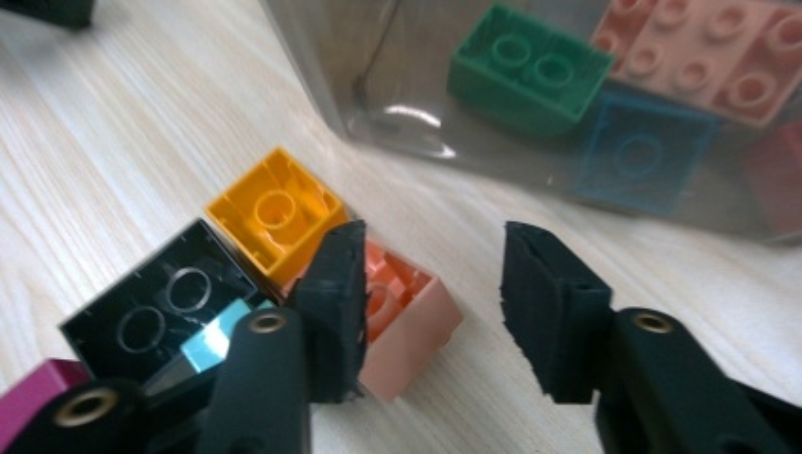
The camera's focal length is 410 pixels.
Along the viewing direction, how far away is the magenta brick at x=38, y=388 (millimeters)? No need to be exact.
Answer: That's 101 mm.
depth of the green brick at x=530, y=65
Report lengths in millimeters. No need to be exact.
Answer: Maybe 142 mm.
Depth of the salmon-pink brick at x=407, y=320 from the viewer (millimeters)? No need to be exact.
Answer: Estimated at 103 mm.
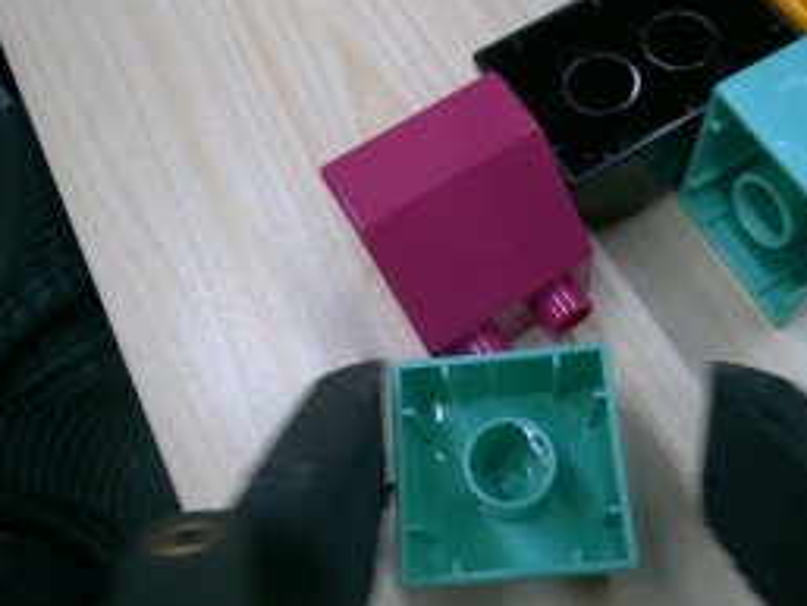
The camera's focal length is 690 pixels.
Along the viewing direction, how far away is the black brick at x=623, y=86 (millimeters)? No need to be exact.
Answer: That's 116 mm.
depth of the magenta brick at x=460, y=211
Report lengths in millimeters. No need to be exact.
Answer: Maybe 103 mm.
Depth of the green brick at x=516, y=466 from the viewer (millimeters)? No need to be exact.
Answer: Estimated at 104 mm.
